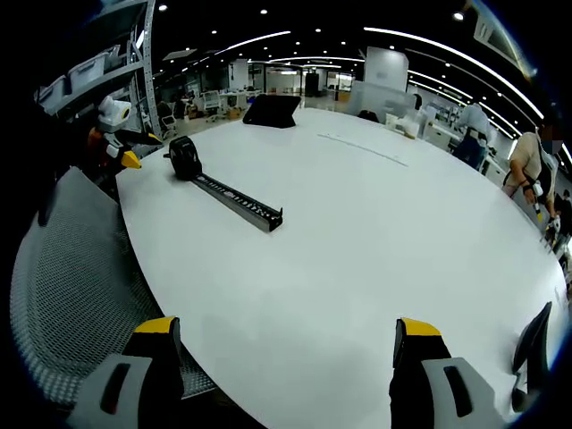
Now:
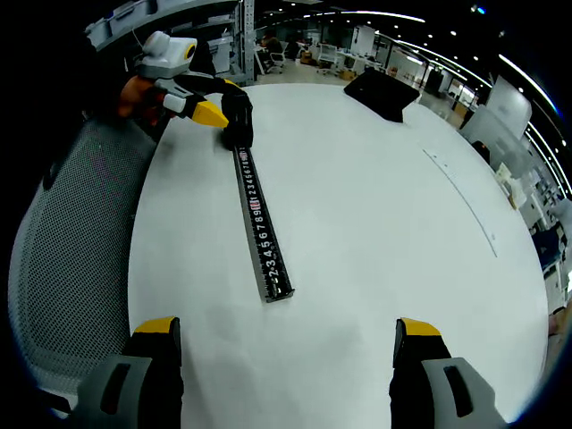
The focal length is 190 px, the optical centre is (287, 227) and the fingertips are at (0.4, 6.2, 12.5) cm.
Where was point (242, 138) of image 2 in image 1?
[194, 170]
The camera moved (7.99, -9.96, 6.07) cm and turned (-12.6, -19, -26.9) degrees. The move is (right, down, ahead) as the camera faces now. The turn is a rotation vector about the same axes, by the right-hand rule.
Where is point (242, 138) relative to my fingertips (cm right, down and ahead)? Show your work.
Match in image 1: (194, 170)
Lens distortion: too large to triangulate
Depth by eye: about 26.8 cm
Right of the camera: about -7.0 cm
Down from the camera: about -13.9 cm
Offset = (right, down, depth) - fingertips = (-7.0, -13.9, 26.8) - (0.4, 6.2, 12.5) = (-7.4, -20.1, 14.3) cm
Would closing now pinch that exact spot? no
